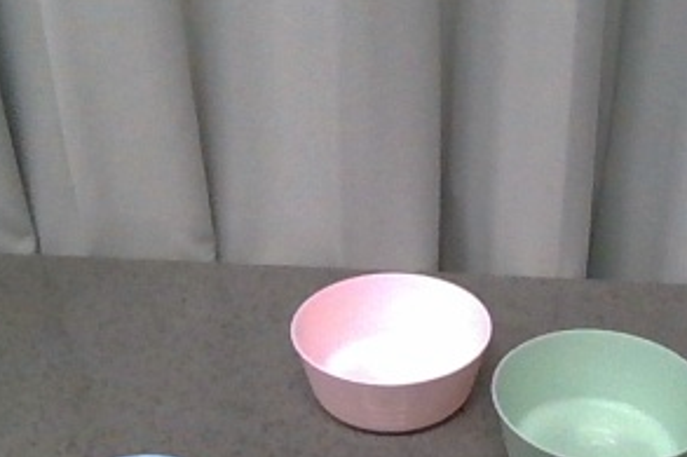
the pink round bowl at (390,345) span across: 4.4 inches.
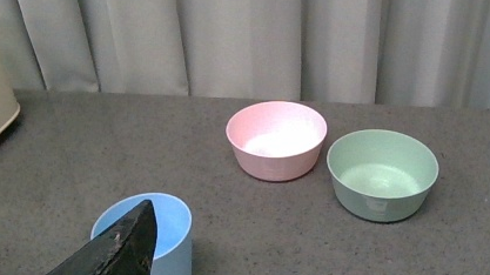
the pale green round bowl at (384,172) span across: 4.5 inches.
